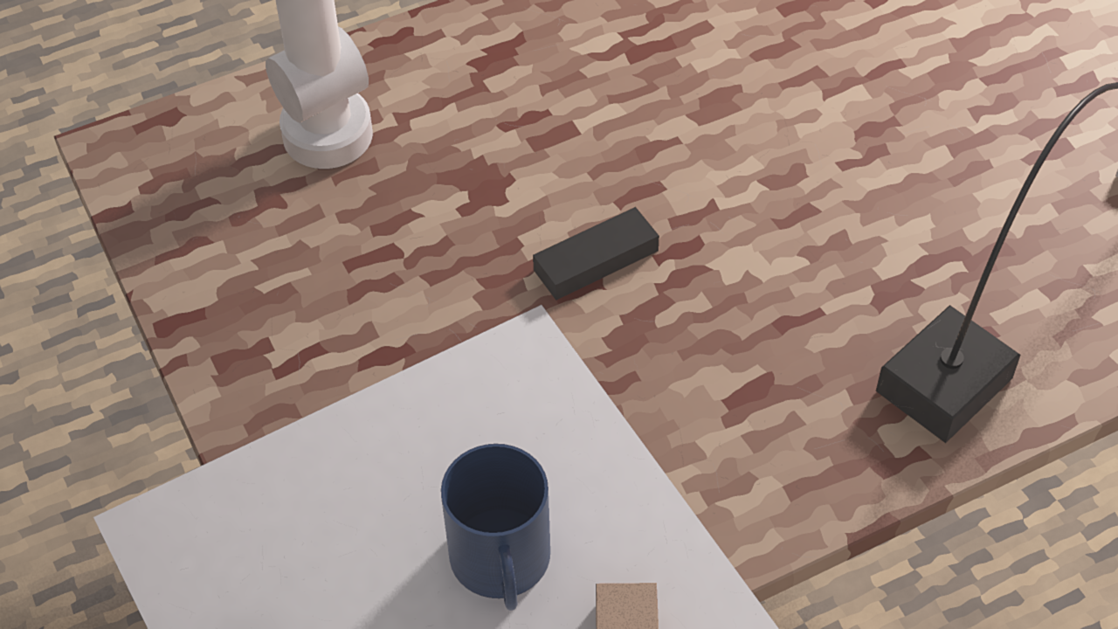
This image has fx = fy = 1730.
distance from the mug at (497, 505) to the surface at (461, 390)?
Roughly 0.14 m.

The surface at (599, 588) or the surface at (733, 17): which one is farther away from the camera?
The surface at (733, 17).

How much distance separates the camera from the surface at (252, 51)?
Roughly 3.00 m.

